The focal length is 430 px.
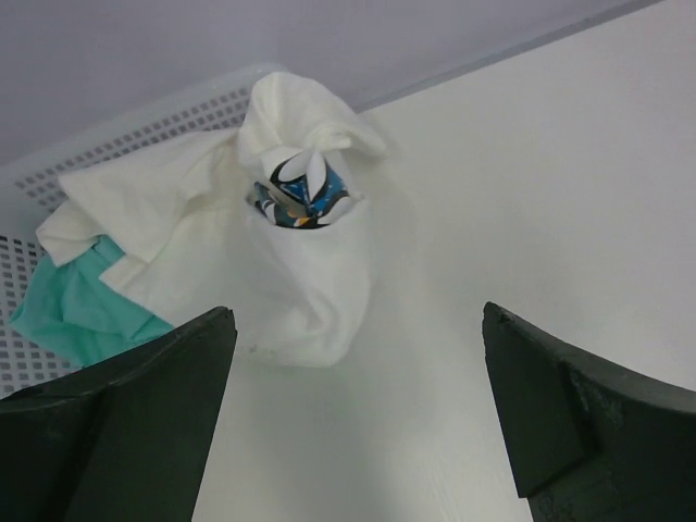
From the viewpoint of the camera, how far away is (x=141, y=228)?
0.399m

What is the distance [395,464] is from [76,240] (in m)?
0.392

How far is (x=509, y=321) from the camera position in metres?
0.123

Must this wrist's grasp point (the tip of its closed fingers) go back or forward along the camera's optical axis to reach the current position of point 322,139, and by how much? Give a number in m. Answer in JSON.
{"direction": "forward", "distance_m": 0.247}

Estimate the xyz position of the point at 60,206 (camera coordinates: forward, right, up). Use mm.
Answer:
(438, -306, 58)

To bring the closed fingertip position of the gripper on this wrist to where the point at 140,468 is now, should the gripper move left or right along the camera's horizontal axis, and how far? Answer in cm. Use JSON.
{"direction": "left", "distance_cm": 4.5}

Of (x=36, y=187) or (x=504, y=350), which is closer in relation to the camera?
(x=504, y=350)

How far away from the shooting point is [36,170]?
0.415m

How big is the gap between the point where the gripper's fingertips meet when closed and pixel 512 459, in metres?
0.065

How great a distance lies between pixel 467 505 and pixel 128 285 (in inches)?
14.75

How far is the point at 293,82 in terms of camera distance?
415mm

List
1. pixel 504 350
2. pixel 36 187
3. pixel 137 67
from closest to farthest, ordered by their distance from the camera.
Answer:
pixel 504 350 < pixel 137 67 < pixel 36 187

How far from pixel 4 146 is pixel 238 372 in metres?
0.309

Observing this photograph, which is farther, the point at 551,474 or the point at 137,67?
the point at 137,67

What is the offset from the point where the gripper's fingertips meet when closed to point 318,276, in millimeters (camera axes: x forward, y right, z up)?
(155, -26, 8)

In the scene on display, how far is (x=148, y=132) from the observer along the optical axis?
0.421 m

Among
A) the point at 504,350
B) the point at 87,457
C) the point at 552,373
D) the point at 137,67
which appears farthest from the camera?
the point at 137,67

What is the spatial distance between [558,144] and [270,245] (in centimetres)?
36.3

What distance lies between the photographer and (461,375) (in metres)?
0.410

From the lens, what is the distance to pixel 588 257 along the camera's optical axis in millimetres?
437

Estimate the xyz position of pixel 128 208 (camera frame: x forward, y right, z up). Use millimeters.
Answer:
(393, -210, 50)

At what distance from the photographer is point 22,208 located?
0.418m

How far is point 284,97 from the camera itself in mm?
420

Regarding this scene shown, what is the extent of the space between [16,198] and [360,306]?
36.1 cm

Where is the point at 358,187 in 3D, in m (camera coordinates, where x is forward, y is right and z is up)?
(0.487, 0.005, 0.085)

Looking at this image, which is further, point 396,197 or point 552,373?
point 396,197

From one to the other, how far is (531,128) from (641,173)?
12.7 centimetres
